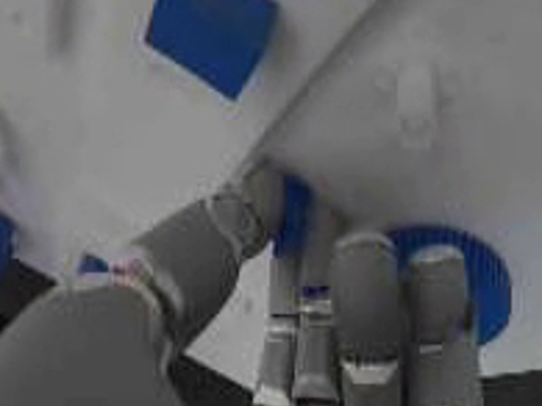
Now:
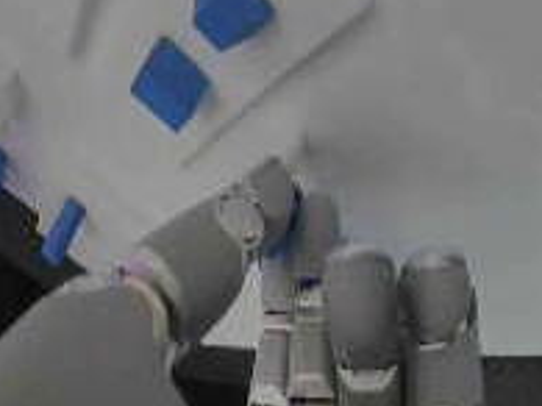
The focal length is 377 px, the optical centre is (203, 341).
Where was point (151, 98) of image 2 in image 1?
[182, 47]
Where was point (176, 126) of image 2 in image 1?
[231, 90]
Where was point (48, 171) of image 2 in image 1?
[60, 229]
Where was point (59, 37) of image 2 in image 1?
[34, 21]
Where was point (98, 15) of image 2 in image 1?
out of view
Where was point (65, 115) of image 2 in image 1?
[65, 147]
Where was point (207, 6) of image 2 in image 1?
out of view
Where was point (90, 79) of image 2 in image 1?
[88, 80]
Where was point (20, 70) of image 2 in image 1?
out of view
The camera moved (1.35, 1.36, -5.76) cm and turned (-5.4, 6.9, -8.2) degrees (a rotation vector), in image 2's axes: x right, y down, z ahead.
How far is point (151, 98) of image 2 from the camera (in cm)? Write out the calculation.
Same point in image 1: (182, 47)
Lens distortion: too large to triangulate
Estimated depth ~ 11.5 cm
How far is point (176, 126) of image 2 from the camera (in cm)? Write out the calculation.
Same point in image 1: (231, 90)
Lens distortion: too large to triangulate
Estimated depth ~ 12.2 cm
